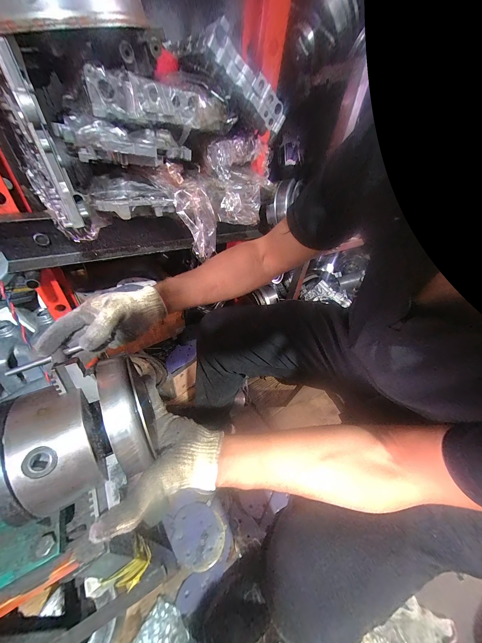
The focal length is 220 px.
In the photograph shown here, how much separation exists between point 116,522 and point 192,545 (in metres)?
0.518

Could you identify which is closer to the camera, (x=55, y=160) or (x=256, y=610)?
(x=55, y=160)

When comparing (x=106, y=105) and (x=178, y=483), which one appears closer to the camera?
(x=178, y=483)

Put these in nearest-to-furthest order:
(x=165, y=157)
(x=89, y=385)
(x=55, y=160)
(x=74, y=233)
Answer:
1. (x=89, y=385)
2. (x=55, y=160)
3. (x=165, y=157)
4. (x=74, y=233)

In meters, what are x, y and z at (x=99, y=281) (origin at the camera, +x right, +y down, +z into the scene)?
(-0.489, -0.137, 0.779)

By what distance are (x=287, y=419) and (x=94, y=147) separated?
2.924ft

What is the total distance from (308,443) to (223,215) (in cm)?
47.0

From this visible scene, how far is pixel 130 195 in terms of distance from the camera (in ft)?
1.327

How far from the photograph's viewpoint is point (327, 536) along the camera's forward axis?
0.239m

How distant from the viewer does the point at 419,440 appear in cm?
24.3

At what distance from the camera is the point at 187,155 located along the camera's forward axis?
0.412m

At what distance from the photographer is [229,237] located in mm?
673

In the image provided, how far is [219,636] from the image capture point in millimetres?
462

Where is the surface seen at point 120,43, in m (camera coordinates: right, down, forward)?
(-0.182, -0.418, 0.339)

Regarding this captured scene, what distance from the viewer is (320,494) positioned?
0.838ft

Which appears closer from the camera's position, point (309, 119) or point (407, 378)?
point (407, 378)

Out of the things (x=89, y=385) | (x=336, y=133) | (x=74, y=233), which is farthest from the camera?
(x=336, y=133)

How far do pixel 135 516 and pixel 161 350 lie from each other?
689 millimetres

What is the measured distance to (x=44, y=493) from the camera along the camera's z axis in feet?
0.652

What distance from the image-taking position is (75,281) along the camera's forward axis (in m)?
0.738

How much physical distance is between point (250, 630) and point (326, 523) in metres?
0.478

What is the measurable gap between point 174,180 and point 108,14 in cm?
19.6

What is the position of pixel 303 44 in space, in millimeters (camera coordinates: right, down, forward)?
(133, -583, 474)
